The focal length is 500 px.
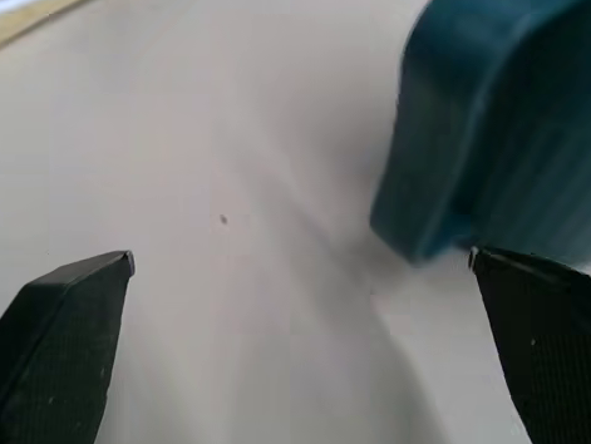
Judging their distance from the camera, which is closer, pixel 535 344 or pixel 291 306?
pixel 535 344

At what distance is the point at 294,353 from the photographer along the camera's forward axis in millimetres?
129

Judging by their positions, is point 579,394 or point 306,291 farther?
point 306,291

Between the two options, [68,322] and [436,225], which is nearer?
[68,322]

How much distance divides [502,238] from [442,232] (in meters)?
0.021

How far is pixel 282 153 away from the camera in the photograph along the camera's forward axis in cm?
16.9

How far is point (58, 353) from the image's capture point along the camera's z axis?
0.216 feet

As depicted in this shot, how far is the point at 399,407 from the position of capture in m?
0.119

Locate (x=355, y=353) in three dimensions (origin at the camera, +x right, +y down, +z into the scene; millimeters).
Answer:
(16, 34, 128)

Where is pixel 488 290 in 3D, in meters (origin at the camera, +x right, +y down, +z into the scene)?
(0.037, 0.013, 0.095)

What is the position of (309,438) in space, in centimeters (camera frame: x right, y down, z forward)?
(0.3, 5.2, 11.7)

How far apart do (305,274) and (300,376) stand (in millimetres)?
30

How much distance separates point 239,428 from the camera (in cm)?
11.8

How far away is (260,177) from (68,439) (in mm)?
109

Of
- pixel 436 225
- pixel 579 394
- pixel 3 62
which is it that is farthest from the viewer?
pixel 3 62

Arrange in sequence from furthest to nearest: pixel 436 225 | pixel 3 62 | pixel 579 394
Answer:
pixel 3 62 > pixel 436 225 > pixel 579 394

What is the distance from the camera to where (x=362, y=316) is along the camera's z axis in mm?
134

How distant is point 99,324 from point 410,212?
6.7 centimetres

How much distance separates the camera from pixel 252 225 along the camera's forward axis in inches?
6.05

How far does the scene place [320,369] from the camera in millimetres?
126

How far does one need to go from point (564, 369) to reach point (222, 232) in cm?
10.3

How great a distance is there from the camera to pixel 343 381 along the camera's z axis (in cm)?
12.4

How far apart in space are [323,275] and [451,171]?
0.185ft
